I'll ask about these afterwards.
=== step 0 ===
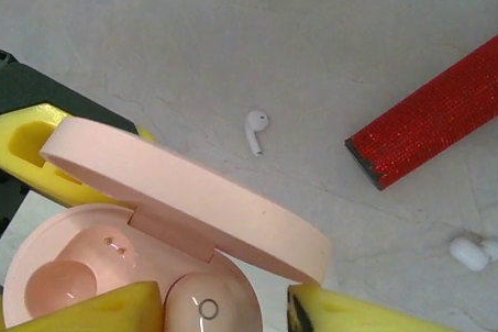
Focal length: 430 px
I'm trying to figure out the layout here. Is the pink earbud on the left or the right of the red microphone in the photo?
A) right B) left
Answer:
B
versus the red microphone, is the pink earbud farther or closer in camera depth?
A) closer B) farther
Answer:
A
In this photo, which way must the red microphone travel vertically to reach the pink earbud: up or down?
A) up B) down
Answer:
B
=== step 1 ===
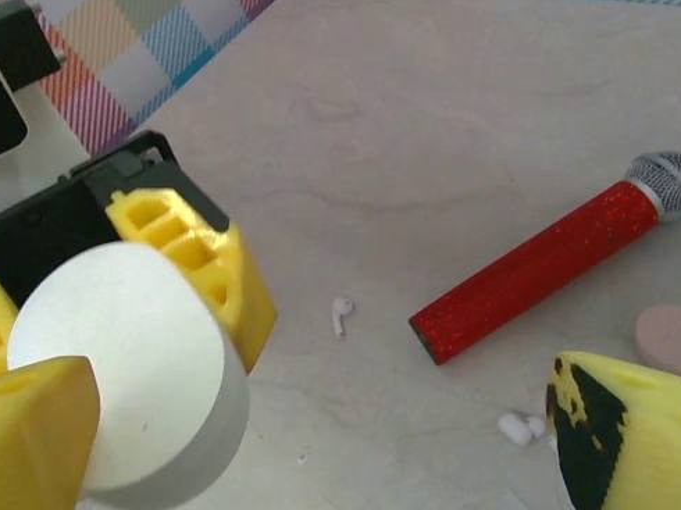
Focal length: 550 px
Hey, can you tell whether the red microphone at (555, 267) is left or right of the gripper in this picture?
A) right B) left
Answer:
A
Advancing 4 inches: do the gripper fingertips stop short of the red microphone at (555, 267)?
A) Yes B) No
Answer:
A
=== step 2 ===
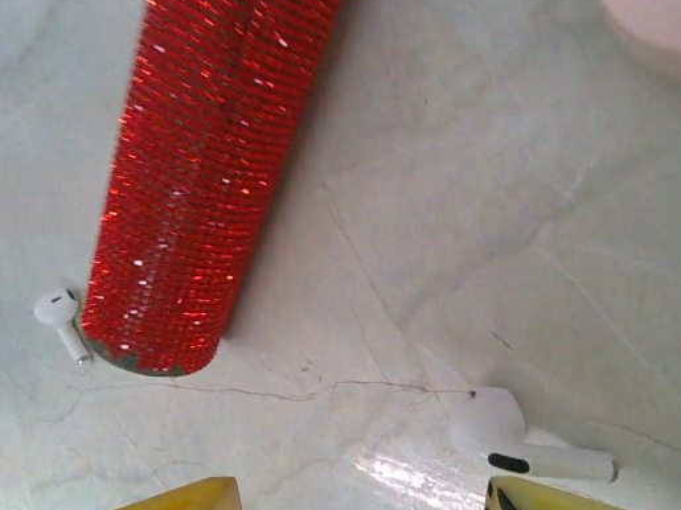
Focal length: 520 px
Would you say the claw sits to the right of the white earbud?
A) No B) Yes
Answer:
A
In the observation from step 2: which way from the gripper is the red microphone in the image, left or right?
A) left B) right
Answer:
A
